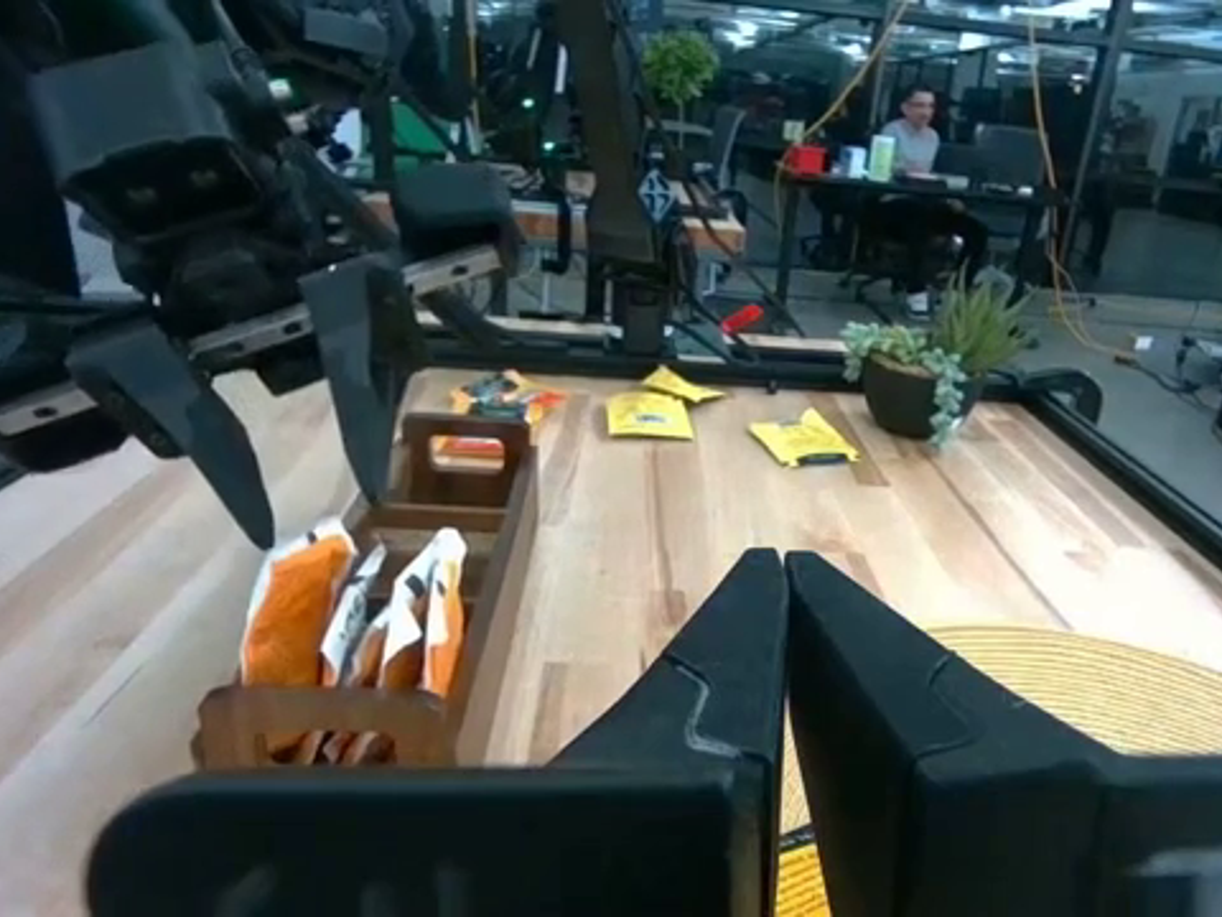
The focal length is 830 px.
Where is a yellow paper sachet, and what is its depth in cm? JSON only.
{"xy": [647, 416], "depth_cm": 65.3}
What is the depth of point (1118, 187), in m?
4.474
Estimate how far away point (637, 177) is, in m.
0.652
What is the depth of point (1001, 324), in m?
0.649
